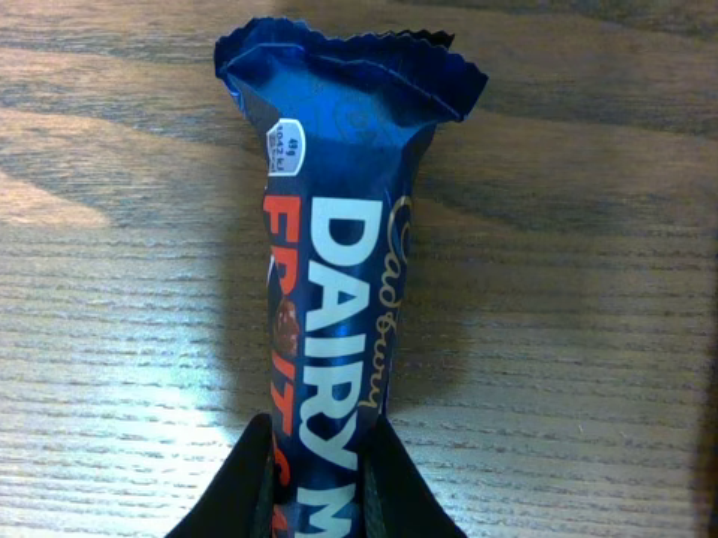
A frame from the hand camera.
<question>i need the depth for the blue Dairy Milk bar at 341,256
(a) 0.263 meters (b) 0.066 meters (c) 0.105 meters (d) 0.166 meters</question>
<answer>b</answer>
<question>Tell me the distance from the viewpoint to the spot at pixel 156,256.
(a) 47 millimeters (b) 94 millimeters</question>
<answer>b</answer>
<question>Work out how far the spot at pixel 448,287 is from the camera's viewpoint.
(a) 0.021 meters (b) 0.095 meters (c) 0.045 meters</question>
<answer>b</answer>
